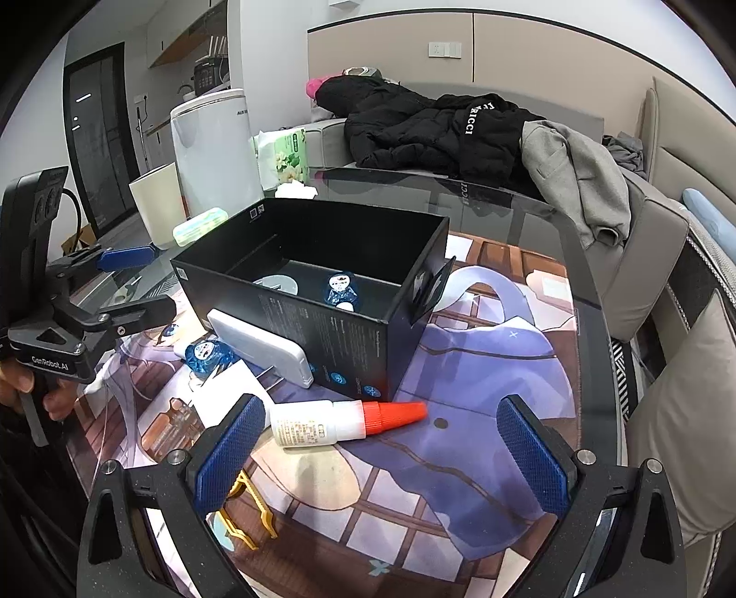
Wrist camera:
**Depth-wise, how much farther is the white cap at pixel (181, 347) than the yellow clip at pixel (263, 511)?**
3.4 inches

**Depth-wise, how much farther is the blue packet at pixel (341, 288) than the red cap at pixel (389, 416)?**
2.8 inches

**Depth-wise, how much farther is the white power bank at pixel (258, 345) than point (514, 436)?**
2.8 inches

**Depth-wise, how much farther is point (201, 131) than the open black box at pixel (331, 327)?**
6.1 inches

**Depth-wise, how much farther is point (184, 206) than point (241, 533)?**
10.0 inches

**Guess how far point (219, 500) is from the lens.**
2.4 inches

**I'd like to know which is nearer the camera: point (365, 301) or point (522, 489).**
point (522, 489)

